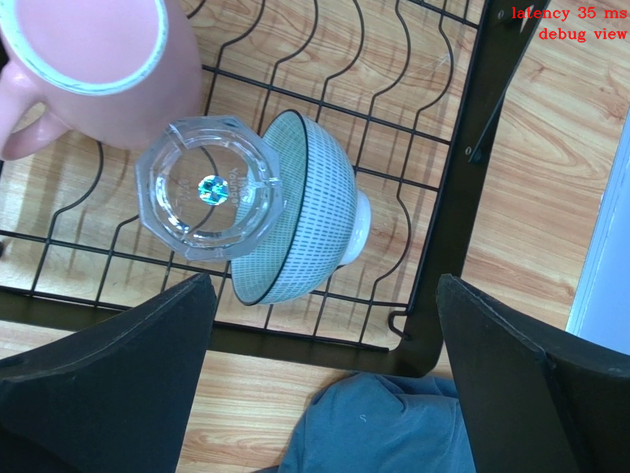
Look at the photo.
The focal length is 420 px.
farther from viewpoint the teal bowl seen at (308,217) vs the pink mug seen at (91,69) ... teal bowl
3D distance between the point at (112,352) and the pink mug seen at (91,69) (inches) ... 5.0
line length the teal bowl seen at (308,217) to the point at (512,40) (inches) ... 7.5
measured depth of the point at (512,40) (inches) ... 10.6
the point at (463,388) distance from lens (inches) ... 4.8
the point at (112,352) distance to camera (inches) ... 3.2
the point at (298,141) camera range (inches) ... 8.4
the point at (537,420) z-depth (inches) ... 3.1
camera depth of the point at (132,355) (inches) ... 3.5
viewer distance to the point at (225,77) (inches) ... 11.5
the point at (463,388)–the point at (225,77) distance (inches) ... 9.9
